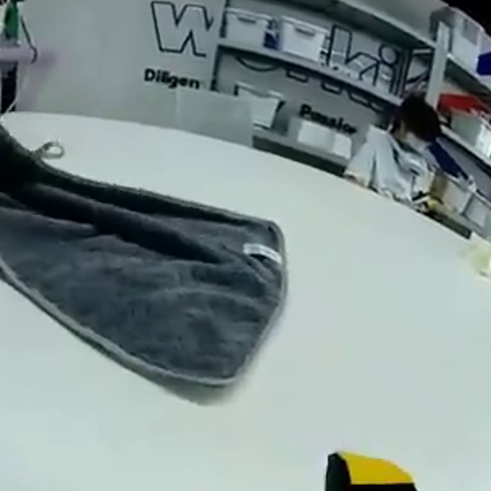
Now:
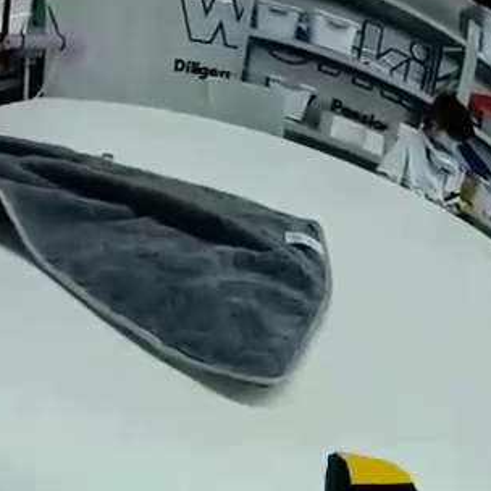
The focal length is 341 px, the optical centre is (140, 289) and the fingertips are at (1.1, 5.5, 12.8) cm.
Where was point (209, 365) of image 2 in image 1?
[167, 370]
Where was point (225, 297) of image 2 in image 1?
[183, 308]
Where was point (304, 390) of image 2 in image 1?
[257, 389]
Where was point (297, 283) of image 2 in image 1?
[253, 292]
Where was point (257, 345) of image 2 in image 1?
[212, 351]
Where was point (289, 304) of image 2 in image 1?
[244, 312]
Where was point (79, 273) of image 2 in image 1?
[49, 290]
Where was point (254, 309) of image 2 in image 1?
[210, 318]
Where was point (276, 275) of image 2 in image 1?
[232, 285]
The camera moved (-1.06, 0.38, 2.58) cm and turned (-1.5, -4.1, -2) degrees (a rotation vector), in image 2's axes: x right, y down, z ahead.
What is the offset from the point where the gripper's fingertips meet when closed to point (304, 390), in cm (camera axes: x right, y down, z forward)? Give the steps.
In image 1: (257, 389)
Lens distortion: too large to triangulate
Depth ~ 21.7 cm
Right of the camera ~ 11.8 cm
Down from the camera ~ 7.2 cm
Offset = (right, down, depth) - fingertips = (11.8, 7.2, 21.7) - (1.1, 5.5, 12.8) = (10.7, 1.7, 8.9) cm
Would closing now pinch that exact spot? no
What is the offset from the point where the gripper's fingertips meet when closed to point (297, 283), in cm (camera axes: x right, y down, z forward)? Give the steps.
In image 1: (253, 292)
Lens distortion: too large to triangulate
Depth ~ 29.4 cm
Right of the camera ~ 14.7 cm
Down from the camera ~ -0.6 cm
Offset = (right, down, depth) - fingertips = (14.7, -0.6, 29.4) - (1.1, 5.5, 12.8) = (13.6, -6.1, 16.6) cm
Would closing now pinch that exact spot? no
